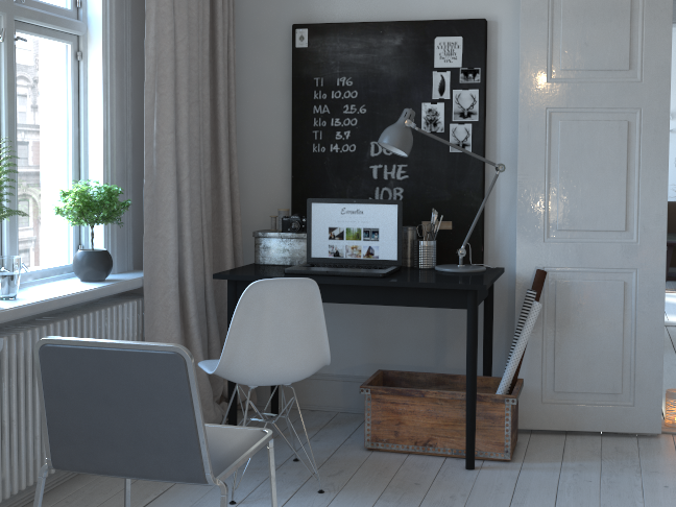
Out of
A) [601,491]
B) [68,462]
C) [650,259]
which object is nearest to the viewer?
[68,462]

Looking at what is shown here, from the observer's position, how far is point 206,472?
230 cm

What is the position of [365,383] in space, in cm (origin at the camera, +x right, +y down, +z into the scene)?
(12, 56, 402)

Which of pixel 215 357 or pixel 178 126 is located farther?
pixel 215 357

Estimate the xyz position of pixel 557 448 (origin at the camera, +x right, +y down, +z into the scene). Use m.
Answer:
(0.96, 0.85, 4.03)

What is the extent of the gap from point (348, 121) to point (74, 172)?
1316 millimetres

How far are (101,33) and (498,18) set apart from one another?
1788mm

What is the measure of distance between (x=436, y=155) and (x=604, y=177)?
0.78 meters

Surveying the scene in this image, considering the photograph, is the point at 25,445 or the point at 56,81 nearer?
the point at 25,445

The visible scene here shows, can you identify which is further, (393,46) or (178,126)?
(393,46)

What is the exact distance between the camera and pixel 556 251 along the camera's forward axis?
13.6ft

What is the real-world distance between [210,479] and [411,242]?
2138mm

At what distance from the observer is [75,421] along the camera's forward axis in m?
2.36

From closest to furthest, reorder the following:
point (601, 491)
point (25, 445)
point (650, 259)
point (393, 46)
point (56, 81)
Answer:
1. point (25, 445)
2. point (601, 491)
3. point (56, 81)
4. point (650, 259)
5. point (393, 46)

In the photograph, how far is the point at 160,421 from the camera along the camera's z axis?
7.50ft

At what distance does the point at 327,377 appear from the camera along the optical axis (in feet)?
15.2

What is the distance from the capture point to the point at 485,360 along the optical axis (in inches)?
166

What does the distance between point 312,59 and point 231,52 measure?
0.40m

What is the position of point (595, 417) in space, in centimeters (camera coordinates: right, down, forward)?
(117, 75, 419)

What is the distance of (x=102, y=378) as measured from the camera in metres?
2.29

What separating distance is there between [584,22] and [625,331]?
1397 mm

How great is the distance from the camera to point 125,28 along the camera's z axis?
13.1 ft

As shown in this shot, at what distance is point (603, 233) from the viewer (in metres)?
4.11
